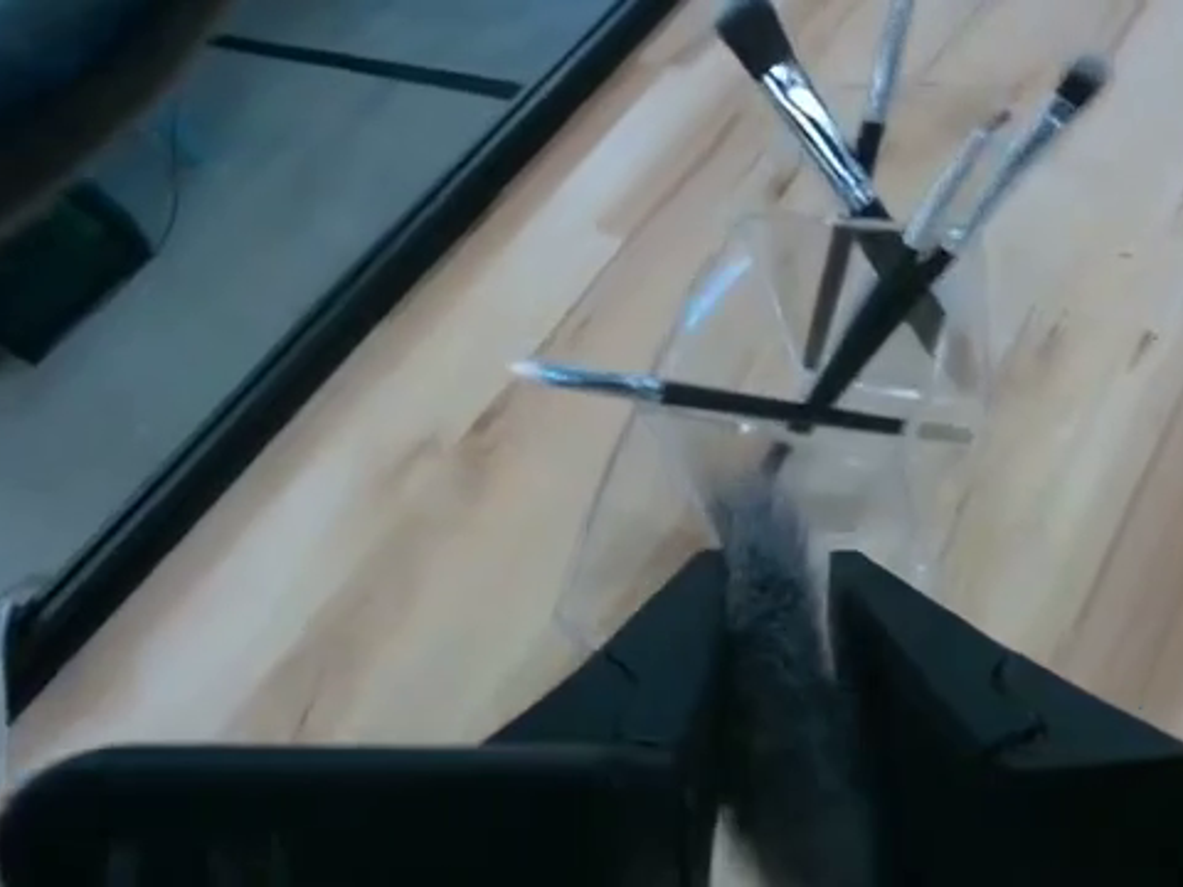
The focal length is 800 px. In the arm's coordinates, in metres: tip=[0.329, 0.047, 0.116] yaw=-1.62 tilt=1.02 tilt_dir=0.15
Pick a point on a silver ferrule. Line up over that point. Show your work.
Silver ferrule: at (799, 109)
Going straight down, the gripper lands at: (908, 808)
Gap right in the picture ≈ 0.007 m (as if seen from straight overhead; perspective puts the point's pixel left of the landing spot)
Gap up in the picture ≈ 0.169 m
Picture right, in the arm's axes = (cos(yaw), sin(yaw)) = (cos(-1.62), sin(-1.62)) = (-0.049, -0.999)
Picture up, in the arm's axes = (-sin(yaw), cos(yaw)) = (0.999, -0.049)
Move = gap right × picture right + gap up × picture up = 0.007 × (-0.049, -0.999) + 0.169 × (0.999, -0.049) = (0.168, -0.015) m
New position = tip + move = (0.329, 0.047) + (0.168, -0.015) = (0.497, 0.032) m
Length of the move = √(0.168² + (-0.015)²) = 0.169 m
Lined up before the move (within 0.02 m)? 0.169 ≥ 0.02, so no
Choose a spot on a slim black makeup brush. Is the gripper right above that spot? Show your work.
Slim black makeup brush: at (871, 156)
Going straight down, the gripper lands at: (908, 808)
Gap right in the picture ≈ 0.024 m (as if seen from straight overhead; perspective puts the point's pixel left of the landing spot)
Gap up in the picture ≈ 0.167 m
Picture right, in the arm's axes = (cos(yaw), sin(yaw)) = (cos(-1.62), sin(-1.62)) = (-0.049, -0.999)
Picture up, in the arm's axes = (-sin(yaw), cos(yaw)) = (0.999, -0.049)
Move = gap right × picture right + gap up × picture up = 0.024 × (-0.049, -0.999) + 0.167 × (0.999, -0.049) = (0.166, -0.032) m
New position = tip + move = (0.329, 0.047) + (0.166, -0.032) = (0.495, 0.015) m
Length of the move = √(0.166² + (-0.032)²) = 0.169 m
Lined up (within 0.02 m)? 0.169 ≥ 0.02, so no
